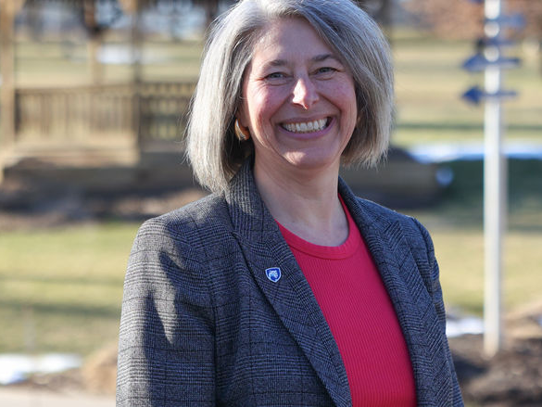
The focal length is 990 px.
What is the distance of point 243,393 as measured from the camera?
1996mm

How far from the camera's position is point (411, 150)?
19.8m

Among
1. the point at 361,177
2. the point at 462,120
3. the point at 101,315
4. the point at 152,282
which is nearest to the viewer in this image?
the point at 152,282

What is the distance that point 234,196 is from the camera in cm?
228

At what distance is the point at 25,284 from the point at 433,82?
100 feet

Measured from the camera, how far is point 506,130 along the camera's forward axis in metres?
24.2

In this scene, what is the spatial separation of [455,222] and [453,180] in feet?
9.02

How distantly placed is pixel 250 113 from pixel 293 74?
0.13m

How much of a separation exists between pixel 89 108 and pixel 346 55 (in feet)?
46.7

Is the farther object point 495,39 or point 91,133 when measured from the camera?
point 91,133

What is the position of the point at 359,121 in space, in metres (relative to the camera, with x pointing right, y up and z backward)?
(0.23, 0.21, -2.57)

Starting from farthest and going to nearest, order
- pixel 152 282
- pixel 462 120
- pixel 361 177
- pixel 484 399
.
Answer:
pixel 462 120 → pixel 361 177 → pixel 484 399 → pixel 152 282

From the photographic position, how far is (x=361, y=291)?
229 cm

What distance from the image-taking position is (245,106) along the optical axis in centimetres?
230

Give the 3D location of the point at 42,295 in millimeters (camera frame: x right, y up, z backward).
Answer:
(-2128, -853, -9241)

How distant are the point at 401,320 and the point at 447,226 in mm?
11022

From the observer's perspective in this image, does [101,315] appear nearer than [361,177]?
Yes

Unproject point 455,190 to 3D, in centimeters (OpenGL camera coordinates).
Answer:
(290, 20, -1552)

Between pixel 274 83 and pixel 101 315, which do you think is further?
pixel 101 315

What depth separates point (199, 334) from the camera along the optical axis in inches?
77.6

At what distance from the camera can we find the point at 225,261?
210cm

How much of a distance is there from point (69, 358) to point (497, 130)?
3511mm

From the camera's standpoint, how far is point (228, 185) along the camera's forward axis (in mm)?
2330
